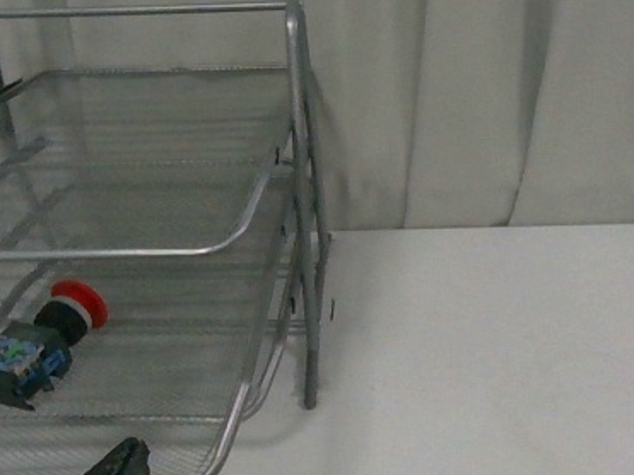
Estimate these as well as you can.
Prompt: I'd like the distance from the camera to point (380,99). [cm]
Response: Somewhere near 66.7 cm.

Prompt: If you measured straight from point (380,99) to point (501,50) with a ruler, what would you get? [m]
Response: 0.121 m

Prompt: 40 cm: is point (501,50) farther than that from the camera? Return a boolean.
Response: True

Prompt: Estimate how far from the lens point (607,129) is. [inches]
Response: It's roughly 26.6 in from the lens.

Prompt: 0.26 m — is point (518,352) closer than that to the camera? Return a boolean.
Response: False

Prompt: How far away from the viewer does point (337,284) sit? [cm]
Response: The camera is 65.2 cm from point (337,284).

